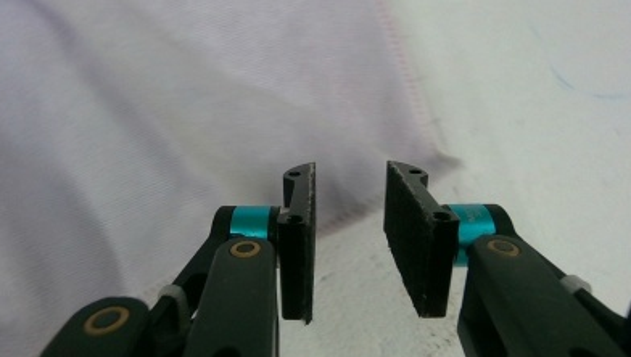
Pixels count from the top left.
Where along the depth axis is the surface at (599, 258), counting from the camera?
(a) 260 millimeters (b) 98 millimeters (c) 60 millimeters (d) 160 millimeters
(d)
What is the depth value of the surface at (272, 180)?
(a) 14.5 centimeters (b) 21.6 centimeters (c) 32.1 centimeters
(a)
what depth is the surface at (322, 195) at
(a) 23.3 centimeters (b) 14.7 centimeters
(b)
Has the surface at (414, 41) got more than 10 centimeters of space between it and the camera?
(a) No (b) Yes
(b)
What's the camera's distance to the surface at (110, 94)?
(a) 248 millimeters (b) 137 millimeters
(b)
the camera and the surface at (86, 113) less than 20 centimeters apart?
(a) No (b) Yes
(b)
